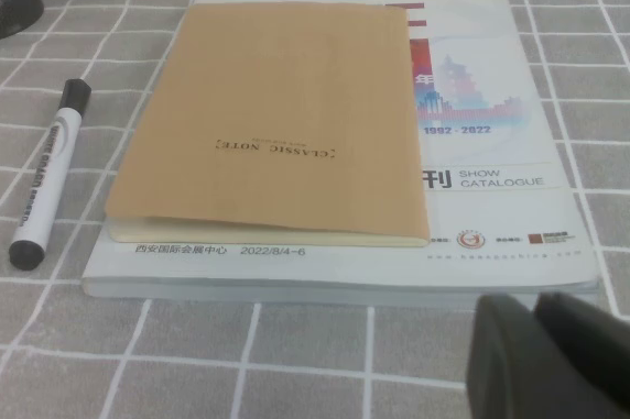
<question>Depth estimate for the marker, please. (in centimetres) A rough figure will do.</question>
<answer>34 cm</answer>
